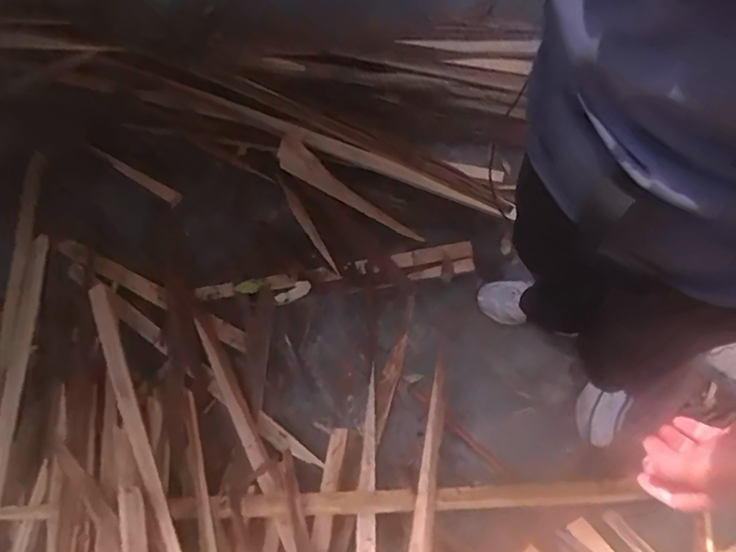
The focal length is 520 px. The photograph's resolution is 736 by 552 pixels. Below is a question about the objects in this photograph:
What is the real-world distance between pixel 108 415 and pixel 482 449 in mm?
723

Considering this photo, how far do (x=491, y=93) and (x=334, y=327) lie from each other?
62.6cm

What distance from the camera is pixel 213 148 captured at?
1216 mm

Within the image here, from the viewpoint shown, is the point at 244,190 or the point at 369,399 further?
the point at 244,190

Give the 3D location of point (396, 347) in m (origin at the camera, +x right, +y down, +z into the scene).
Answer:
(0.067, 0.153, 1.102)

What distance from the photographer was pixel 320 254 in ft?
3.802

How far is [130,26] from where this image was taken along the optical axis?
109.1 cm

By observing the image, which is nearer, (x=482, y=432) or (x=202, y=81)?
(x=482, y=432)

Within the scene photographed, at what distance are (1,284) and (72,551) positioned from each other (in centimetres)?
66.2

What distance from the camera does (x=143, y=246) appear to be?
3.810ft

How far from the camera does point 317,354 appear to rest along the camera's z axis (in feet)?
3.703

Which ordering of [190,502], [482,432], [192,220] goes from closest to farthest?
[190,502] < [482,432] < [192,220]

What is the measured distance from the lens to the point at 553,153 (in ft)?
1.414

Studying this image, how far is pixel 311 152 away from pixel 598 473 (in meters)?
0.898

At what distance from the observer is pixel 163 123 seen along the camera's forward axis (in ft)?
3.949

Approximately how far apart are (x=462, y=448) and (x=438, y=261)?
40.1 cm

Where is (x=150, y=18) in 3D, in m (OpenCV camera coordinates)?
(-0.432, -0.521, 1.108)

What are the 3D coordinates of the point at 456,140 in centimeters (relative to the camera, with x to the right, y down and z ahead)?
(20.6, -30.7, 116.5)

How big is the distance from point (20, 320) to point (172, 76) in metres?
0.609

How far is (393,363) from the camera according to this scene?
1.093 meters

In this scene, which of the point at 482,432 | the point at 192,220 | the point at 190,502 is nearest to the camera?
the point at 190,502

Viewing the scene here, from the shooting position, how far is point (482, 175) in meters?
1.148

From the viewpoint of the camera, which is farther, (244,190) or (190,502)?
(244,190)
